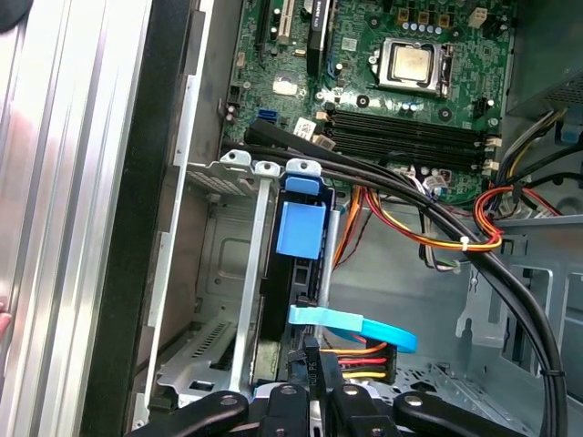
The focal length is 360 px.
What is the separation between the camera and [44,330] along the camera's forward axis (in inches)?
13.18

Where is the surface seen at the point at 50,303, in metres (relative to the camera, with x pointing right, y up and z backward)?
(-0.227, -0.076, -0.336)

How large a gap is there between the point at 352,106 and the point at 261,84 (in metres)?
0.08

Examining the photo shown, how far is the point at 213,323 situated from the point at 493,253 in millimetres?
219

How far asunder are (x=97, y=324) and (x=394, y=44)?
0.32 meters

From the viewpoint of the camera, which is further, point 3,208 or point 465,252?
point 3,208

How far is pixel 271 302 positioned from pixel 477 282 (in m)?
0.18

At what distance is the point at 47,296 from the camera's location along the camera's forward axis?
33.6 centimetres

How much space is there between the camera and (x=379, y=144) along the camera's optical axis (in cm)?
31.5

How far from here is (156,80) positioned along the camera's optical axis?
164mm

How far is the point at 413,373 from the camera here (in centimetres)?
31.0

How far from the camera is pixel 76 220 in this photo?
0.34 meters

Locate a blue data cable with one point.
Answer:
(355, 321)

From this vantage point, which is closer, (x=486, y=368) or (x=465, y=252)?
(x=465, y=252)

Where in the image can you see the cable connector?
[357,362]

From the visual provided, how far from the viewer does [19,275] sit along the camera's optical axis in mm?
337

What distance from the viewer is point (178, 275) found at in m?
0.26

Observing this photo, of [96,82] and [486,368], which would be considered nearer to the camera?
[486,368]

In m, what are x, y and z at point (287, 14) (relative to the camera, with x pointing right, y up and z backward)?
(-0.004, 0.183, -0.314)
